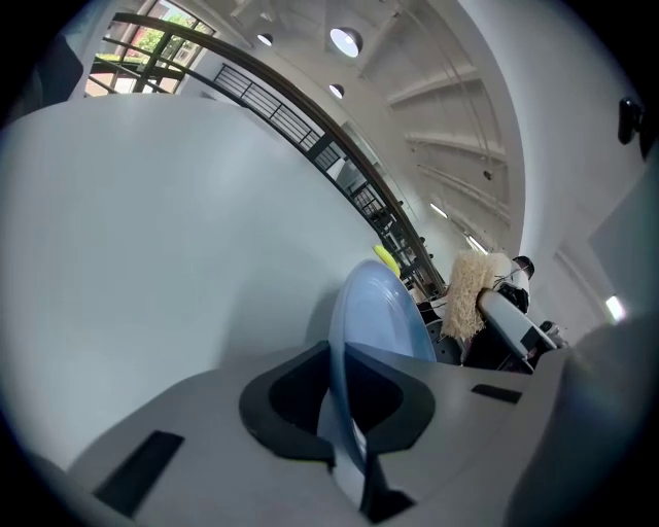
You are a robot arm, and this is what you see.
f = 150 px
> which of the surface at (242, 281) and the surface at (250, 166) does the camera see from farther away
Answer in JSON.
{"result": "surface at (250, 166)"}
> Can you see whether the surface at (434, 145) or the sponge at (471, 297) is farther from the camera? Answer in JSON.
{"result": "surface at (434, 145)"}
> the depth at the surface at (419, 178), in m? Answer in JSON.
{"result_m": 5.43}
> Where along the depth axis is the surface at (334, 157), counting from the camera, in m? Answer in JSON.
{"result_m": 5.62}
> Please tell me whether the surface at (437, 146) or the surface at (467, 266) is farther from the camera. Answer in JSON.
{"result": "surface at (437, 146)"}
